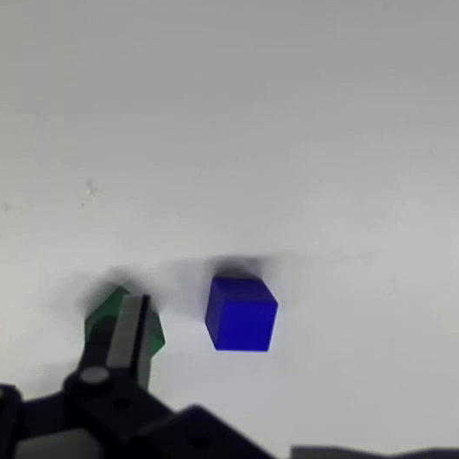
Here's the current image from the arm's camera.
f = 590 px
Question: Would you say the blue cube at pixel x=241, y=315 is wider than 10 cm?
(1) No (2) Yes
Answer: (1)

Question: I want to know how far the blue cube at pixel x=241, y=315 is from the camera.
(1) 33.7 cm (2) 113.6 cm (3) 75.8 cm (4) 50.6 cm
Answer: (4)

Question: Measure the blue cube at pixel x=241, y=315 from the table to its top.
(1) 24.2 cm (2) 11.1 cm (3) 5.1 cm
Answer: (3)

